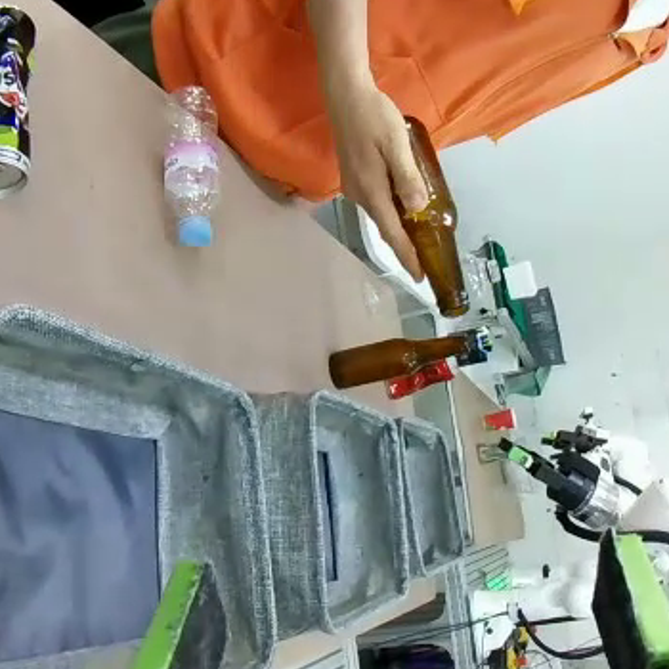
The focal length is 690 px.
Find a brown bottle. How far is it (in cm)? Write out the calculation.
Pixel: (394, 358)
Edge pixels: (331, 370), (468, 343)
Size in the image = √((468 − 331)² + (370 − 343)²) = 140 px
Physical size ≈ 19.0 cm
Depth = focal length × physical size ÷ size in the image = 690 × 19.0 ÷ 140 = 93.6 cm
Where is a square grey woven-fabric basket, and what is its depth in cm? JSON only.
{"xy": [16, 360], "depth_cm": 40.6}
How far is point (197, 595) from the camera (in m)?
0.126
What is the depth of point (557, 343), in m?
2.843
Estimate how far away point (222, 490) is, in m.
0.552
